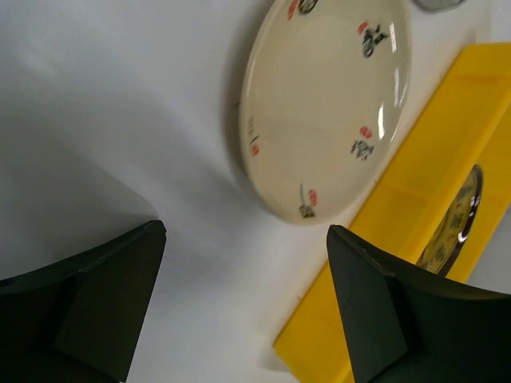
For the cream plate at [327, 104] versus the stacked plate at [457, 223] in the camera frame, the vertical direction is up.
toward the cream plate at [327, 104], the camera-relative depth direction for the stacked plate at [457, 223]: closer
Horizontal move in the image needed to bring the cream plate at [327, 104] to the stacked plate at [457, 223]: right.
